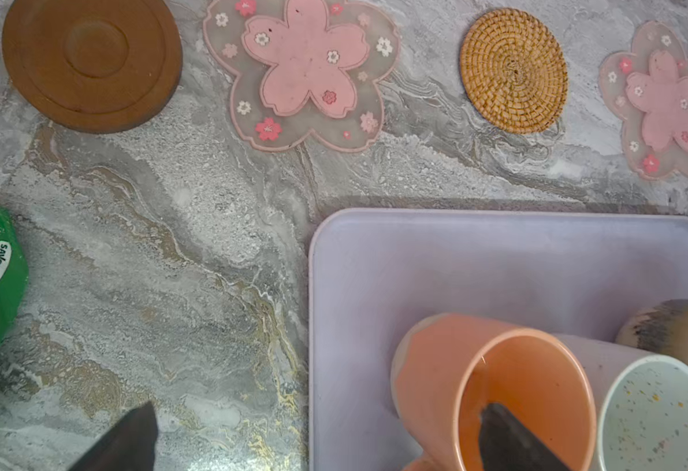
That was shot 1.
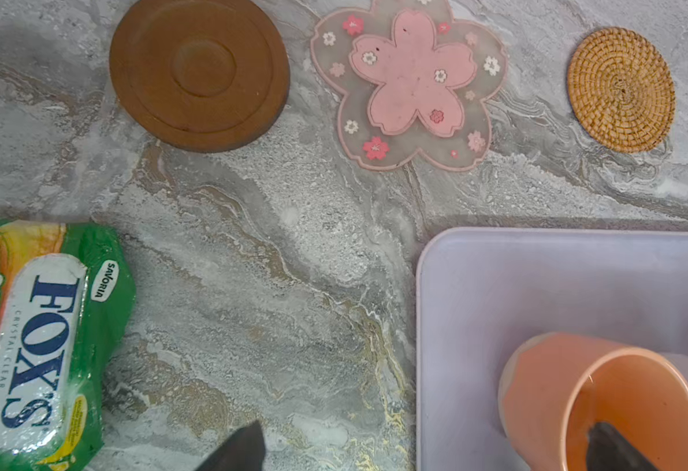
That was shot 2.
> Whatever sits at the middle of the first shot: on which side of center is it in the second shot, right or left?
Right.
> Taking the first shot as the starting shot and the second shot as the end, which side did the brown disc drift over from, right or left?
Left.
